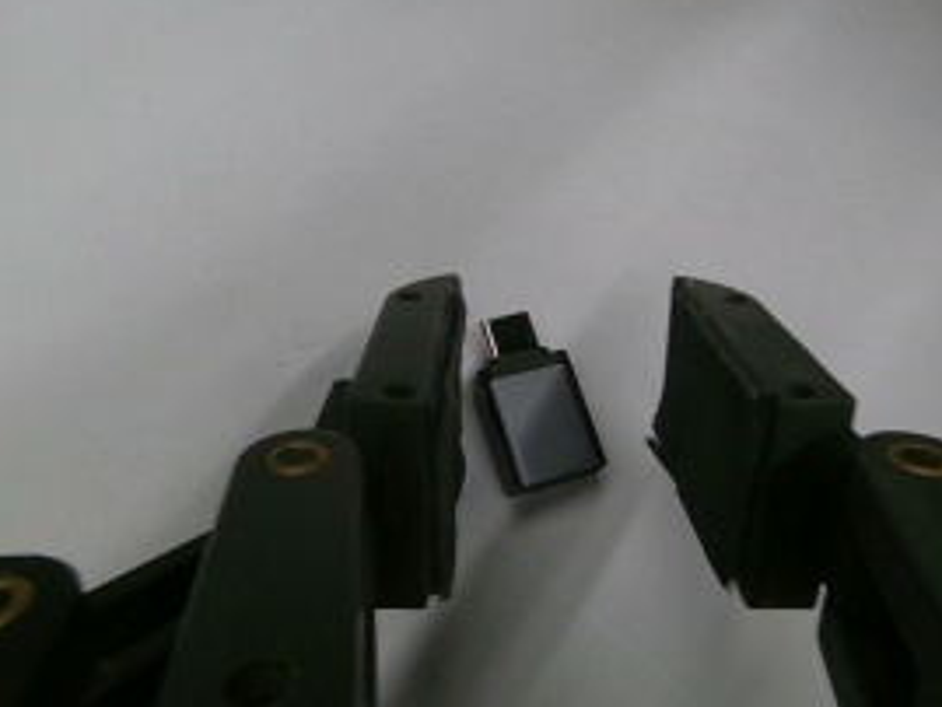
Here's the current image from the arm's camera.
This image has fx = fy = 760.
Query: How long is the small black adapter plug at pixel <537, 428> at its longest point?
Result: ~27 mm
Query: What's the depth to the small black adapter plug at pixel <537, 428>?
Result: ~109 mm
